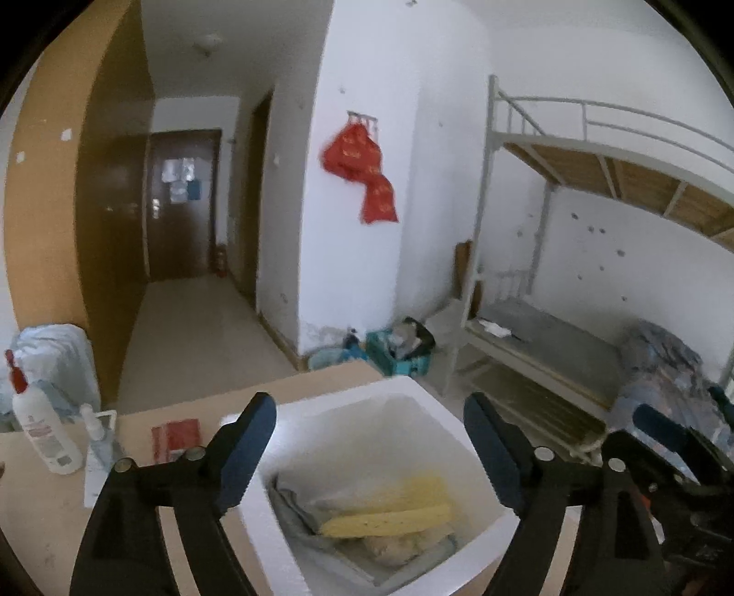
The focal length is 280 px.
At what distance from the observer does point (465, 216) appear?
2094mm

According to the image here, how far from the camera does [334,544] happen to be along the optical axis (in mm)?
184

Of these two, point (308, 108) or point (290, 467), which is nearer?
point (290, 467)

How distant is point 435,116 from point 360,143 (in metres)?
0.76

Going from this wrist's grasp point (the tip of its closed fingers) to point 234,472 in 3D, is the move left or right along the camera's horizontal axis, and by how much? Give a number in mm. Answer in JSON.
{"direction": "left", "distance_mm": 39}

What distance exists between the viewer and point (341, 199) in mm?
1452

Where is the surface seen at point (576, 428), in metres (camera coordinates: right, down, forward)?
(1.194, 0.626, 1.206)

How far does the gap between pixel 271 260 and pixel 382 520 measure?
1885mm

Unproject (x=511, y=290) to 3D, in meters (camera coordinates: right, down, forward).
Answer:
(1.080, -0.217, 1.945)

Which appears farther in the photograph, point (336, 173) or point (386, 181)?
point (386, 181)

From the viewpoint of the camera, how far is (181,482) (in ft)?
0.17

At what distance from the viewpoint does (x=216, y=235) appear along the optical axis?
322.8 centimetres

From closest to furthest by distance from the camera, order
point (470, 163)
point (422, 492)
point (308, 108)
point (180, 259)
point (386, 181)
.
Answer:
point (422, 492) → point (308, 108) → point (386, 181) → point (470, 163) → point (180, 259)

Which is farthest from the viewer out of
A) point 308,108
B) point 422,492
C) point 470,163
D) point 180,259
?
point 180,259

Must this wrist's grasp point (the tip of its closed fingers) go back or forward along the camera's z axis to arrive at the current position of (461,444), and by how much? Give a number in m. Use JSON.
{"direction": "forward", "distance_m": 0.056}

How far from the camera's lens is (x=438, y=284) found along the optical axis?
222.1 centimetres

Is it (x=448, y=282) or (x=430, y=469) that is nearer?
(x=430, y=469)

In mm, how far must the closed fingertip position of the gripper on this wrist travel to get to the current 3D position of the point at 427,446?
117

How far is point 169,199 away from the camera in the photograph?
2647 mm

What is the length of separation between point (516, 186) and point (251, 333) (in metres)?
2.40

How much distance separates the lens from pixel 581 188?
54.94 inches

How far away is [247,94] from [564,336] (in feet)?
12.57

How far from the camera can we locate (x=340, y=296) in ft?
5.63

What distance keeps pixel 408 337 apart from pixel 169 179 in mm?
3381

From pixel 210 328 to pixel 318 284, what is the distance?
3.821ft

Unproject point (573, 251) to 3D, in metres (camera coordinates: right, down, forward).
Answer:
(1.484, -0.490, 1.612)

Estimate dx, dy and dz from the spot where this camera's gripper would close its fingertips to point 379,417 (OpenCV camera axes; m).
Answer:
(0.010, 0.053, 0.111)
